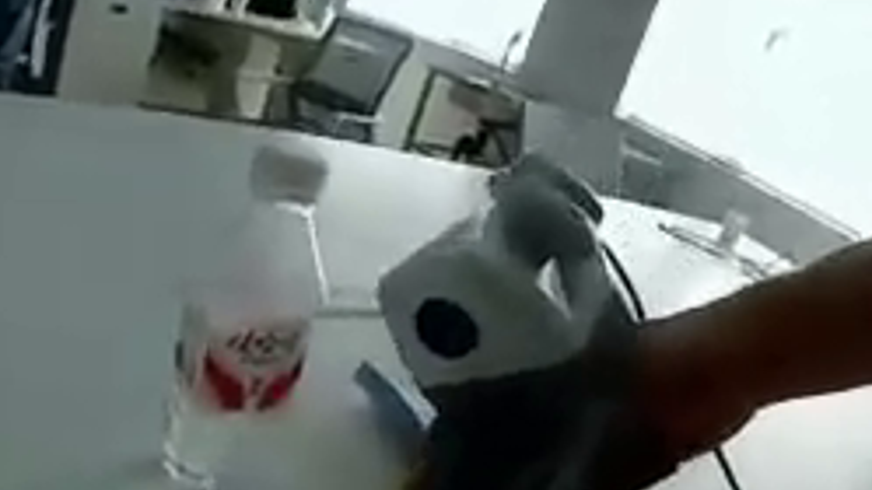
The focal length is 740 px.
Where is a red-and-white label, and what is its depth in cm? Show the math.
Pixel: (246, 369)
Edges: (179, 360), (301, 368)
Size in the image = √((301 − 179)² + (368 − 360)²) = 122 px
Physical size ≈ 5.4 cm
Distance = focal length × physical size / size in the image = 740 × 5.4 / 122 = 32.8 cm
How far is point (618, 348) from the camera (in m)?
0.26
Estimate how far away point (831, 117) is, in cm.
230.2
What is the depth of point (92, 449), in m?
0.34
